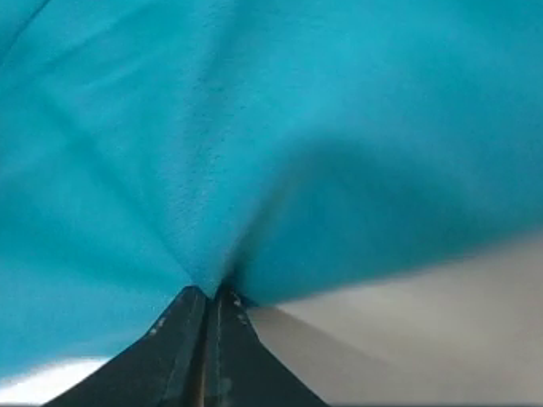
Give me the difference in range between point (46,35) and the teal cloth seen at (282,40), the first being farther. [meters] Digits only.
0.031
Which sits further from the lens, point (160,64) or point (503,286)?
point (160,64)
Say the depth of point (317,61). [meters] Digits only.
0.129
